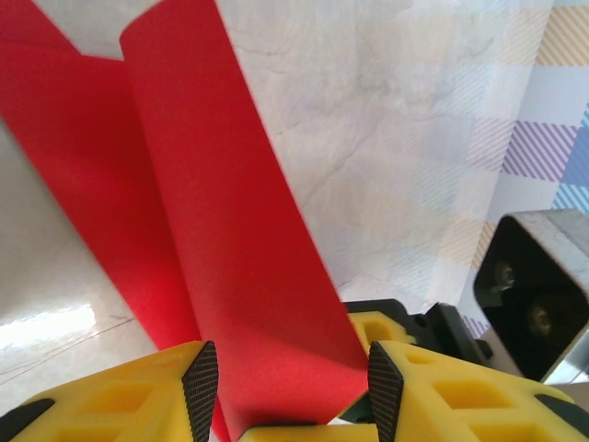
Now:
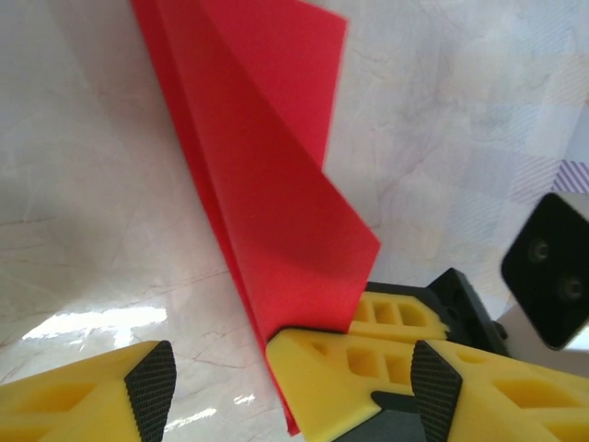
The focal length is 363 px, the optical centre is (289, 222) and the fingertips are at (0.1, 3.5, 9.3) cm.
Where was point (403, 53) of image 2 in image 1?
[307, 40]
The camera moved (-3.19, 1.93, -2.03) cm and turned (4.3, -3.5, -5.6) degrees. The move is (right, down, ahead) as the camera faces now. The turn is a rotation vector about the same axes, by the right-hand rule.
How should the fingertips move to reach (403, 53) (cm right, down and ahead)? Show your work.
In image 1: (307, 40)
Lens distortion: small
With the camera's turn undone = (307, 40) rotated by (-4.3, 3.5, 5.6) degrees = (344, 75)
Disparity in x = 344 − 403 = -59 px
Pixels from centre = 344 − 289 = 55 px
Depth = (focal length × move right − pixels from centre × move ahead) / disparity = (363 × (-3.19) − 55 × (-2.03)) / (-59) = (-1157.97 − (-111.65)) / (-59) = -1046.32 / (-59) = 17.7 cm
Right of the camera ≈ 5.7 cm
Down from the camera ≈ -8.4 cm
From the fingertips = (right, down, depth) − fingertips = (5.7, -8.4, 17.7) − (0.1, 3.5, 9.3) = (5.6, -11.9, 8.4) cm
Is that point where the fingertips would close? no
